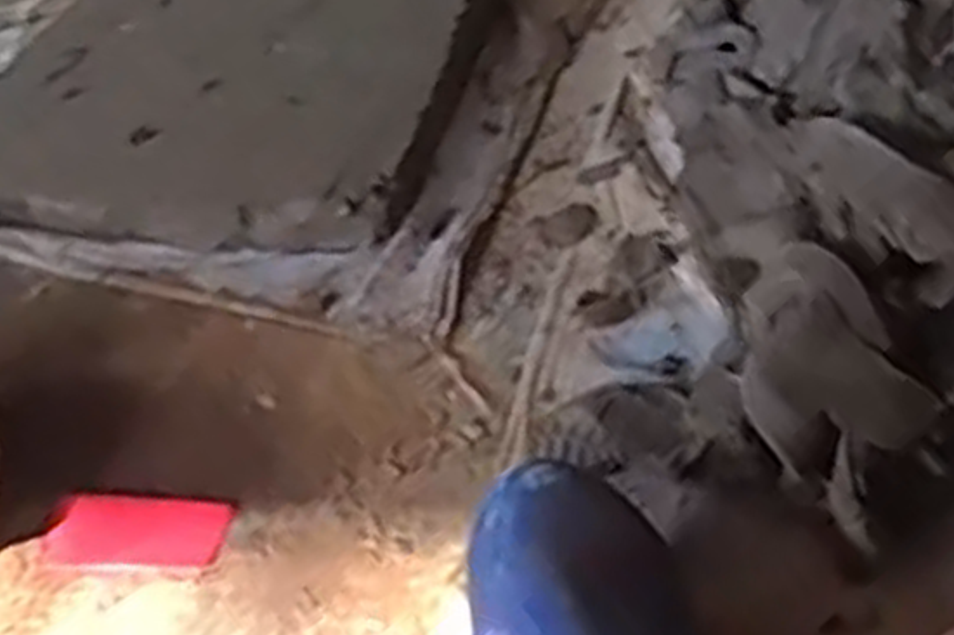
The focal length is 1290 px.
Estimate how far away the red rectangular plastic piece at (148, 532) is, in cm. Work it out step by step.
Edges: (47, 532), (227, 532)
Real size ≈ 10.4 cm
Size in the image = 227 − 47 = 180 px
Distance from the camera = focal length × real size / size in the image = 1290 × 10.4 / 180 = 74.5 cm
